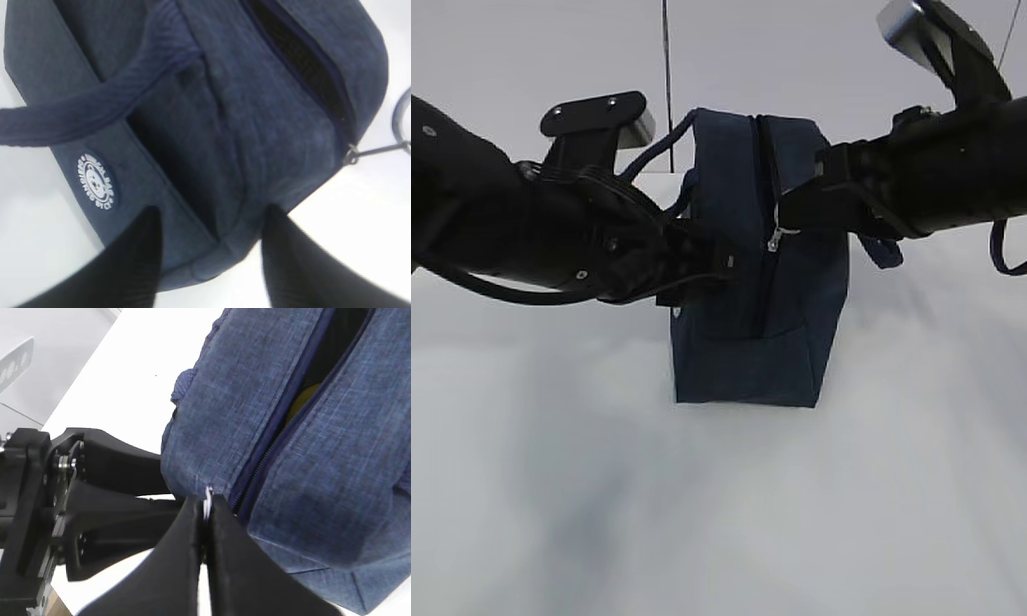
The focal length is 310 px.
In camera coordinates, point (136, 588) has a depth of 6.4 centimetres.
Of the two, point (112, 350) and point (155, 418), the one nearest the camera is point (155, 418).
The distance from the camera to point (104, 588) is 39.7 centimetres.
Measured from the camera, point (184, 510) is 10.2 centimetres away.
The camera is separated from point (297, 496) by 11.6 centimetres.
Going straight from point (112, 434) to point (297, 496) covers 48.5 centimetres.
